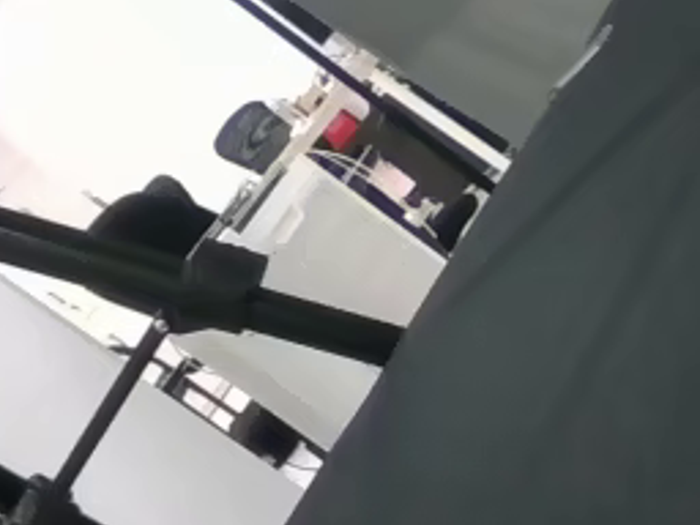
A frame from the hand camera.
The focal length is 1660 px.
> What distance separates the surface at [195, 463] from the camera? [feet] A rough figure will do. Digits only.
9
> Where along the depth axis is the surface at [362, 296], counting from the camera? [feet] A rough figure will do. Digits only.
8
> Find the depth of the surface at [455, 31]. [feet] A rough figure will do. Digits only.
8
